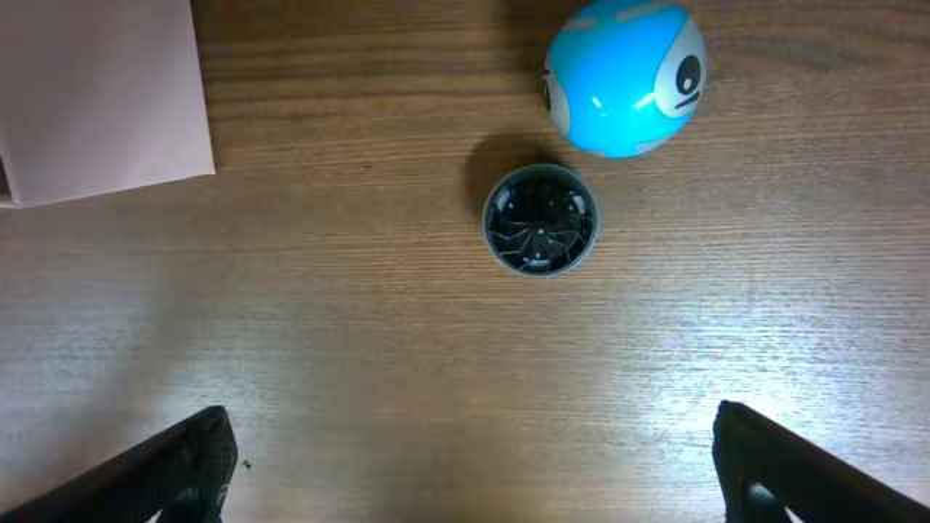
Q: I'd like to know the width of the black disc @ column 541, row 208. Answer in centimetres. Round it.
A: approx. 5 centimetres
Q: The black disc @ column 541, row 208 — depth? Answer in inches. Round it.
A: approx. 8 inches
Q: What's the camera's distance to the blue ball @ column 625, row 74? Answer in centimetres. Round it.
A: approx. 16 centimetres
